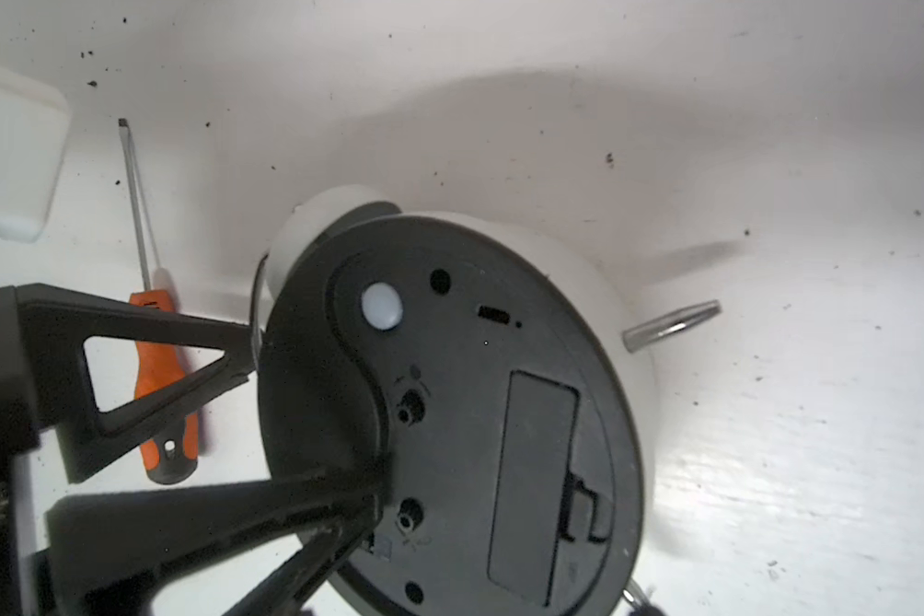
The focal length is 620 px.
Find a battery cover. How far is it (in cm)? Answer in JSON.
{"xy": [530, 490], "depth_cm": 15.0}
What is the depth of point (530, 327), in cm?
14.2
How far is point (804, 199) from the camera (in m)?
0.158
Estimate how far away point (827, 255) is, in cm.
15.8
